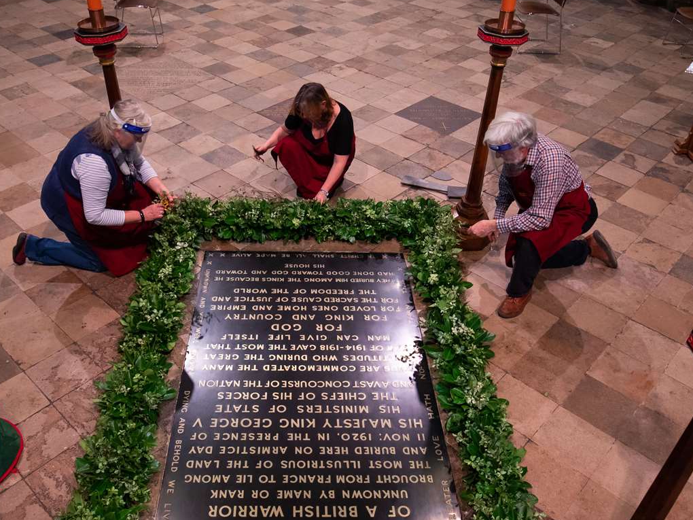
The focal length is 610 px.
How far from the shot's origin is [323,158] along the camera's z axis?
5647 millimetres

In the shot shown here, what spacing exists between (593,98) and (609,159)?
1.68 m

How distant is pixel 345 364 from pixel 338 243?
141 centimetres

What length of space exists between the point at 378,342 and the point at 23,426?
2384 mm

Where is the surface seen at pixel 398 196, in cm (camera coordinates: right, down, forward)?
(49, -60, 602)

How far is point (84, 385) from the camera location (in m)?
3.98

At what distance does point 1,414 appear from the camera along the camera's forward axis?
3.73 m

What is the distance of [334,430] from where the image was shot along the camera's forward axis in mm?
3635

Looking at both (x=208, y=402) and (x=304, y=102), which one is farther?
(x=304, y=102)

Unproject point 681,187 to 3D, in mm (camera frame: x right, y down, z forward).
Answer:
(3397, -717, 6536)

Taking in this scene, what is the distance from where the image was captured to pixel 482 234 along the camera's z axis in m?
4.50

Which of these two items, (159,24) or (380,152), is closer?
(380,152)

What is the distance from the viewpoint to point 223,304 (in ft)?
14.7

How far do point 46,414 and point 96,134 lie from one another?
6.50 feet

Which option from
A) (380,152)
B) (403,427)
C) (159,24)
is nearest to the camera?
(403,427)

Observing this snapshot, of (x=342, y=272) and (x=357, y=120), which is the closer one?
(x=342, y=272)

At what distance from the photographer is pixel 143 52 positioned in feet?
29.5

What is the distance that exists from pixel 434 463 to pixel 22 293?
3431mm

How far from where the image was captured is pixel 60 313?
4519 millimetres

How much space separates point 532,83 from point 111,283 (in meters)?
6.30

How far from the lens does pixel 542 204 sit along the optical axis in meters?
4.47

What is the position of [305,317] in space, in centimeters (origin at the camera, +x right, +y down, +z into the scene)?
(-30, 42, 441)

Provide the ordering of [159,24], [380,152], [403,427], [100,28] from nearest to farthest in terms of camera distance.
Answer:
[403,427] < [100,28] < [380,152] < [159,24]
